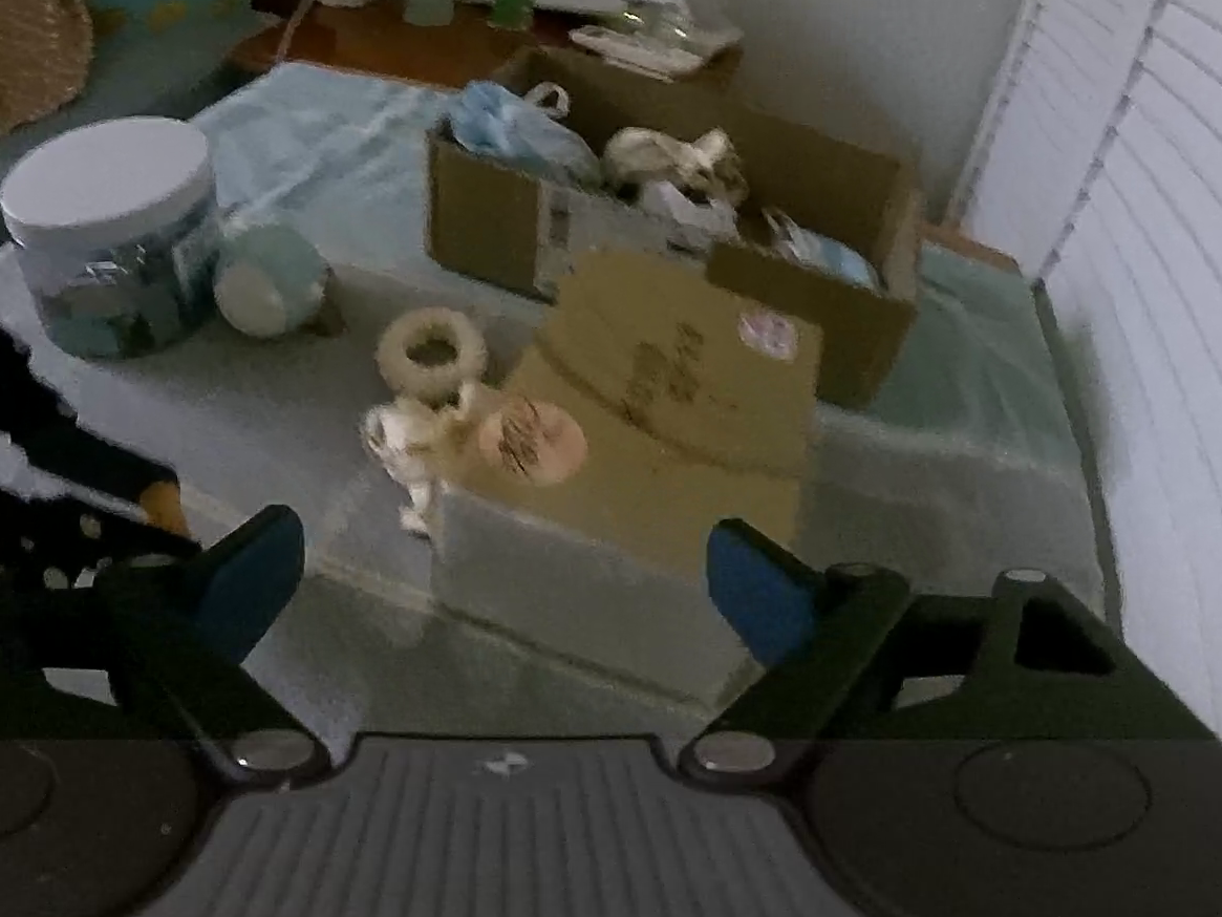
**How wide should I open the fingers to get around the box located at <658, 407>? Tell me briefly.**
About 0.093 m, judging by the image.

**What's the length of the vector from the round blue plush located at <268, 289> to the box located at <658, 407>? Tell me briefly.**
That's roughly 0.166 m.

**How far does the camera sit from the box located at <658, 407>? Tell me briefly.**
Around 0.234 m.

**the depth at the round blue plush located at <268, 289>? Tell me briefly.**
About 0.308 m from the camera.

